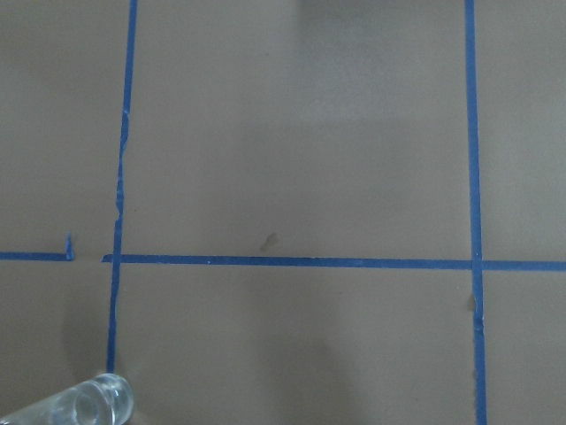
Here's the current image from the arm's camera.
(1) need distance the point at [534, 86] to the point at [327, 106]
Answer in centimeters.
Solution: Somewhere around 22.0 centimeters.
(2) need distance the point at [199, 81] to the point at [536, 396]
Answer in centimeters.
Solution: Somewhere around 49.7 centimeters.
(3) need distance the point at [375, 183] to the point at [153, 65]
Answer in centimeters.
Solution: Somewhere around 30.5 centimeters.
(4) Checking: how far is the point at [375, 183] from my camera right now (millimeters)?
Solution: The depth is 448 millimeters.
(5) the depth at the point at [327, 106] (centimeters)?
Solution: Looks like 46.5 centimeters.
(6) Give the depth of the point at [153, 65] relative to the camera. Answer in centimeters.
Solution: About 50.2 centimeters from the camera.
